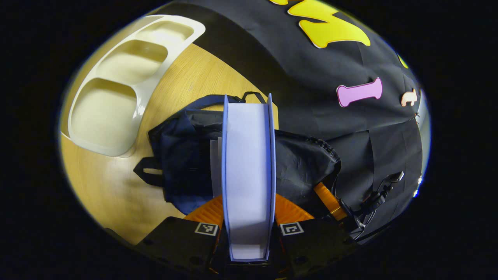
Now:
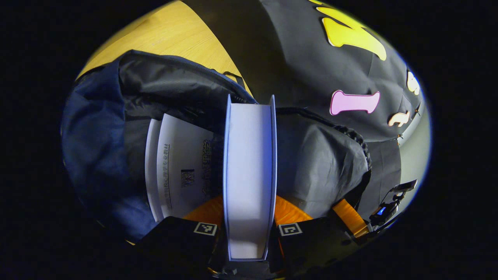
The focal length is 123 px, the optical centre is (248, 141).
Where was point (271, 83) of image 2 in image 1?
[283, 91]
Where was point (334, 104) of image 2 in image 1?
[341, 98]
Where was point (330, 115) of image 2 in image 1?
[341, 108]
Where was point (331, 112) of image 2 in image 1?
[341, 105]
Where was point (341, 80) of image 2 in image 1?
[340, 76]
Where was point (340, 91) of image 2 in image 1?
[342, 86]
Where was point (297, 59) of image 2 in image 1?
[295, 69]
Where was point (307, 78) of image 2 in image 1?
[309, 82]
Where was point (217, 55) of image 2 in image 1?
[234, 80]
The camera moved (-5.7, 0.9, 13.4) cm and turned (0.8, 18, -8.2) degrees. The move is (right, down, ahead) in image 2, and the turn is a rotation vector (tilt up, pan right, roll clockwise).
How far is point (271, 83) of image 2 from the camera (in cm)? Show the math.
Match in image 1: (283, 91)
Lens distortion: too large to triangulate
Estimated depth ~ 42.8 cm
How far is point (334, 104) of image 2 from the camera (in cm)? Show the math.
Match in image 1: (341, 98)
Lens distortion: too large to triangulate
Estimated depth ~ 41.9 cm
